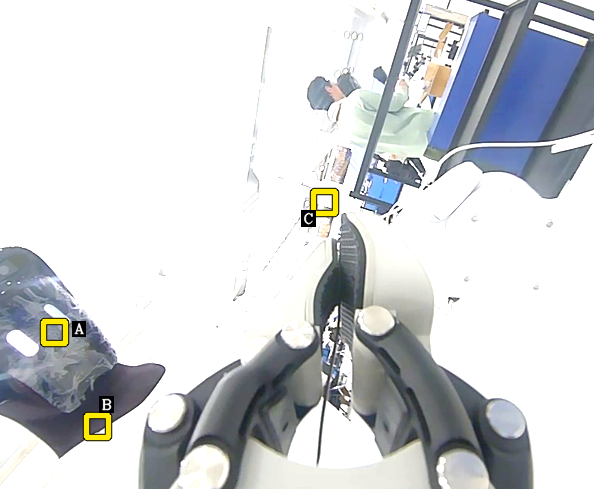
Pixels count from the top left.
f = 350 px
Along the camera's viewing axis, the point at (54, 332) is 44.6 cm out.
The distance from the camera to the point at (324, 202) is 611.1 cm.
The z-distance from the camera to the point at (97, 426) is 43.8 cm.
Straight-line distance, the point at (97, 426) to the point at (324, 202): 580.9 cm.
